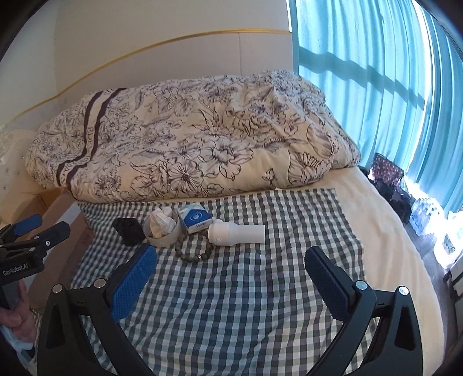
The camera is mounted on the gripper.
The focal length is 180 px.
Planning a pinch grasp on the tissue pack: how wide is it? Give it in millimetres.
Approx. 54 mm
So how far away from us is the tissue pack in this picture? Give it in millimetres.
Approx. 347 mm
